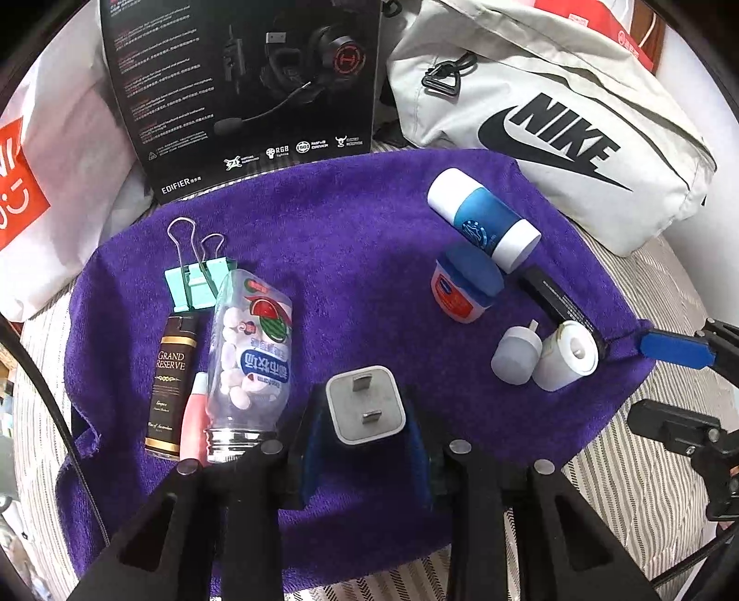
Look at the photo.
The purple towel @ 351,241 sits 17.4 centimeters from the camera.
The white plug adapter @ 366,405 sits 10.1 centimeters from the camera.
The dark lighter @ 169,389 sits 11.3 centimeters from the camera.
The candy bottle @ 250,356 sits 10.2 centimeters from the camera.
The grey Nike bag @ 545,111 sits 14.4 centimeters from the camera.
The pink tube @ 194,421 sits 10.2 centimeters from the camera.
